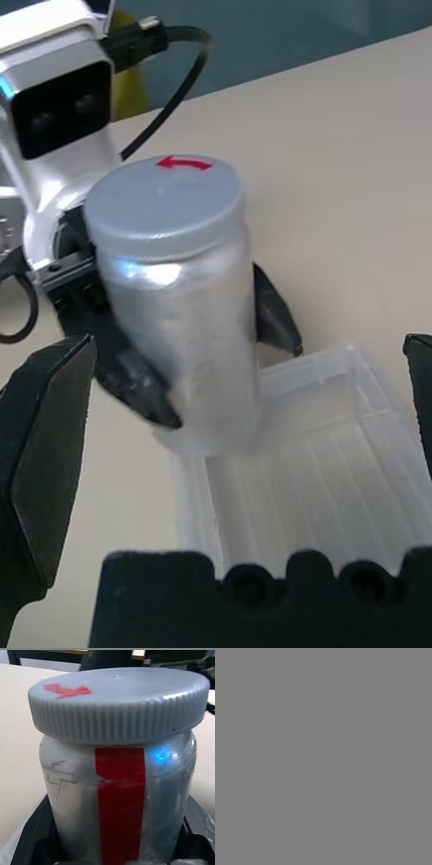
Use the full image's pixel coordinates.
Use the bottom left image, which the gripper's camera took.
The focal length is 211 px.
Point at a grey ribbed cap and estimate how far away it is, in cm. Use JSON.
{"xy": [119, 701], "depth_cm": 5.0}
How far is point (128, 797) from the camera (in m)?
0.063
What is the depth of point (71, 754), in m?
0.062
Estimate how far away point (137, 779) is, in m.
0.061
